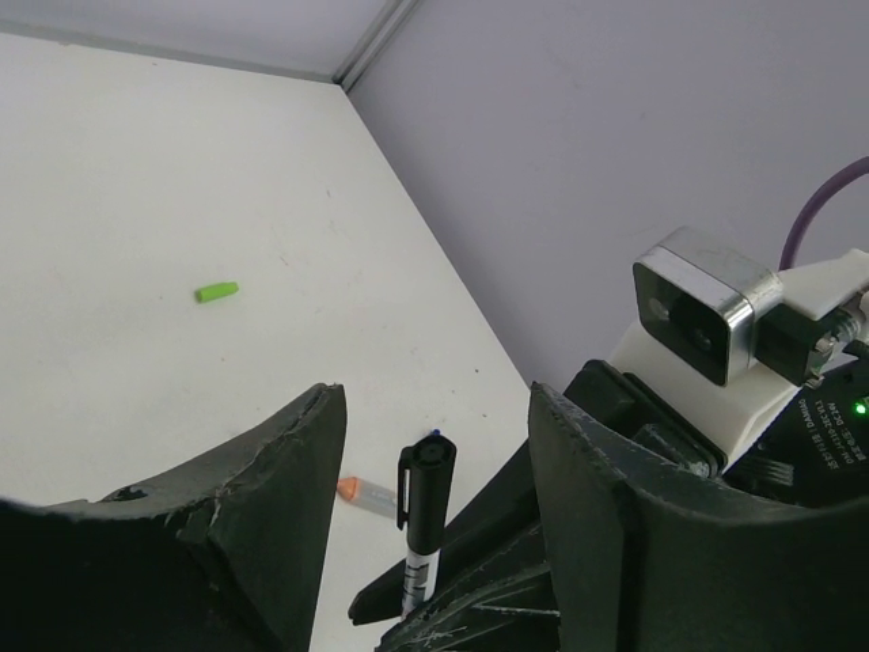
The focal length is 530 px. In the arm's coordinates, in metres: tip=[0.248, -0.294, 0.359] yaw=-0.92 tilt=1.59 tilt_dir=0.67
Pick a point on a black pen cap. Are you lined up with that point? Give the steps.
Black pen cap: pixel (427, 465)
Going straight down, the gripper lands at: (99, 614)
Error right in the image ≈ 0.000 m
Error up in the image ≈ -0.020 m (as if seen from straight overhead; perspective puts the point's pixel above the landing spot)
Image right, in the arm's axes = (cos(yaw), sin(yaw)) = (cos(-0.92), sin(-0.92)) = (0.606, -0.796)
Image up, in the arm's axes = (-sin(yaw), cos(yaw)) = (0.796, 0.606)
Move = error right × image right + error up × image up = 0.000 × (0.606, -0.796) + (-0.020) × (0.796, 0.606) = (-0.016, -0.012) m
Goal = tip + move = (0.248, -0.294) + (-0.016, -0.012) = (0.232, -0.306) m
Distance to move = √((-0.016)² + (-0.012)²) = 0.02000 m
Lined up (within 0.02 m)? 0.02000 ≥ 0.02, so no
